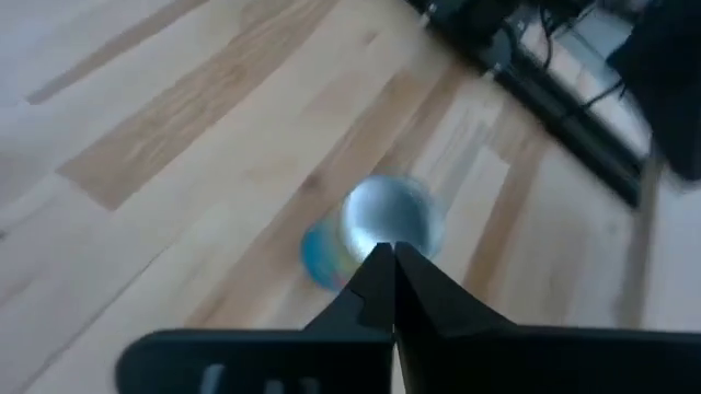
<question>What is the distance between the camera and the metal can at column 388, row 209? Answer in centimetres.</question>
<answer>approximately 21.2 cm</answer>
